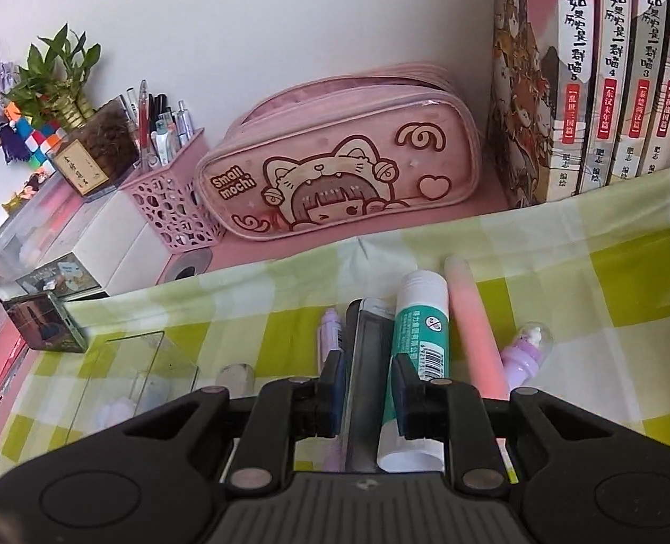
How far does the camera sit from the point at (253, 68)?
A: 141 mm
B: 209 mm
C: 94 mm
D: 311 mm
D
Distance from the point at (67, 316) to the point at (394, 191)?
A: 204 mm
B: 330 mm
C: 126 mm
B
The point at (394, 191): less than 190 mm from camera?
A: No
B: Yes
A
Camera distance of the point at (217, 448)?
A: 74 mm
B: 150 mm
A
Would you say the point at (197, 36) sits under 200 mm away from the camera?
A: Yes
B: No
B
The point at (67, 316) vs the point at (477, 26): how much deeper into the scene is the first?
A: 72 mm
B: 47 mm
C: 30 mm
D: 20 mm
A
Estimate depth: the point at (301, 120).
A: 511 mm
B: 255 mm
B
